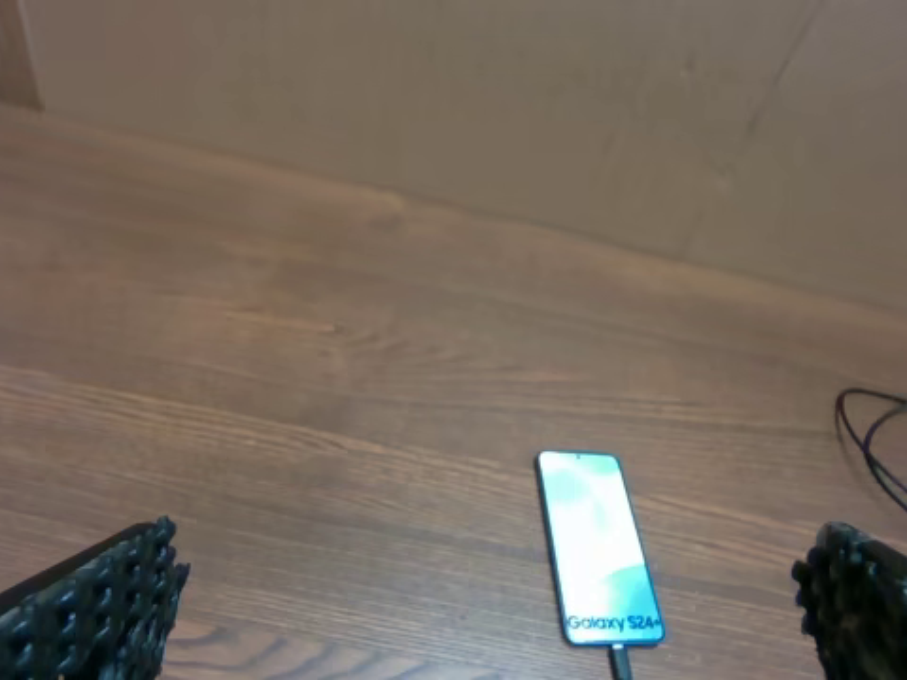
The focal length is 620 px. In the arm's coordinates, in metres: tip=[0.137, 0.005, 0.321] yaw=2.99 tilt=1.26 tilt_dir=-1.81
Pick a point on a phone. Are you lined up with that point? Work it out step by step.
Phone: pixel (601, 569)
Spot straight below the gripper: below the picture
Error right in the picture ≈ 0.184 m
Error up in the picture ≈ 0.162 m
Picture right, in the arm's axes = (cos(yaw), sin(yaw)) = (cos(2.99), sin(2.99)) = (-0.989, 0.151)
Picture up, in the arm's axes = (-sin(yaw), cos(yaw)) = (-0.151, -0.989)
Move = error right × picture right + error up × picture up = 0.184 × (-0.989, 0.151) + 0.162 × (-0.151, -0.989) = (-0.206, -0.132) m
Goal = tip + move = (0.137, 0.005) + (-0.206, -0.132) = (-0.069, -0.127) m
Length of the move = √((-0.206)² + (-0.132)²) = 0.245 m
Lined up (within 0.02 m)? 0.245 ≥ 0.02, so no
